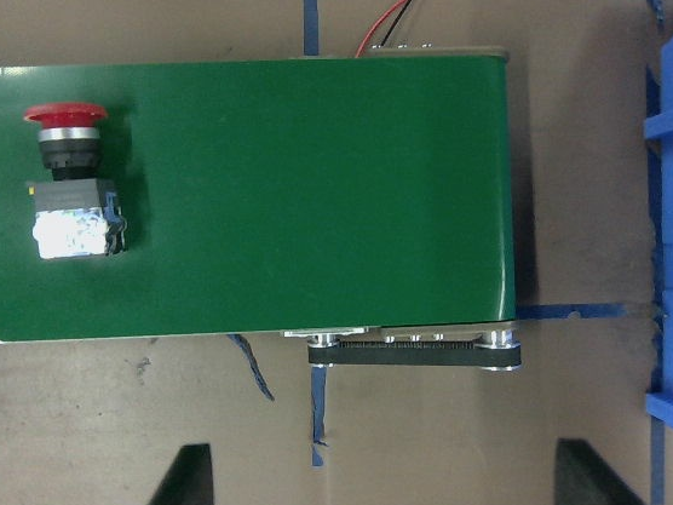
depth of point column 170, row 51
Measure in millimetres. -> In this image, the depth of point column 170, row 51 is roughly 379 millimetres.
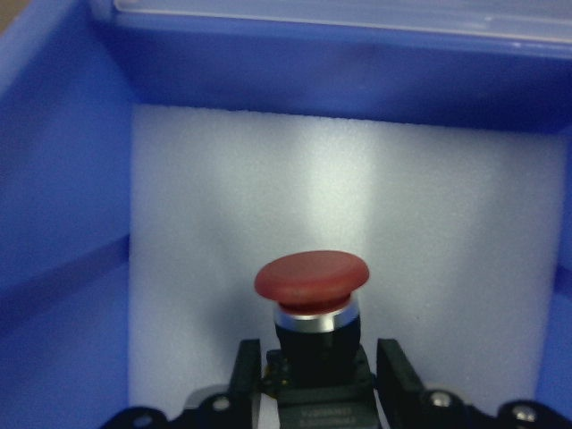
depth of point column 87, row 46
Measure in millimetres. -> In this image, the depth of point column 87, row 46 is roughly 123 millimetres.
